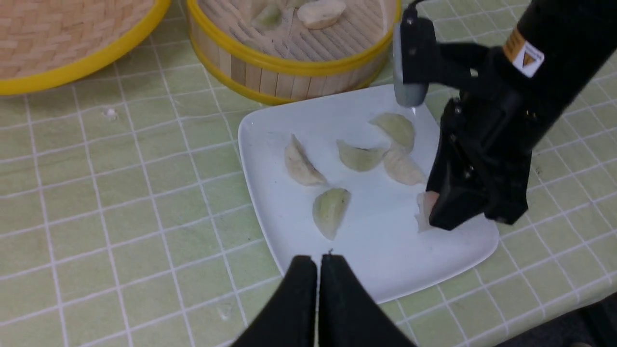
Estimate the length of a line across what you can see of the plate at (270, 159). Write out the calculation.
Real size ≈ 23.3 cm
Edges: (333, 95), (402, 296)
Size in the image = √((402 - 333)² + (296 - 95)²) = 213 px
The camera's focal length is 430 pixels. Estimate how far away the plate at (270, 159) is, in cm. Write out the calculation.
Distance from the camera = focal length · real size / size in the image = 430 · 23.3 / 213 = 47.0 cm
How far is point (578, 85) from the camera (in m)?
0.279
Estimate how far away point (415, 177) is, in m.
0.473
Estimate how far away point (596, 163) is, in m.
0.553
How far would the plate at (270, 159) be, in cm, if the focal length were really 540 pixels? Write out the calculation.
Distance from the camera = focal length · real size / size in the image = 540 · 23.3 / 213 = 59.1 cm
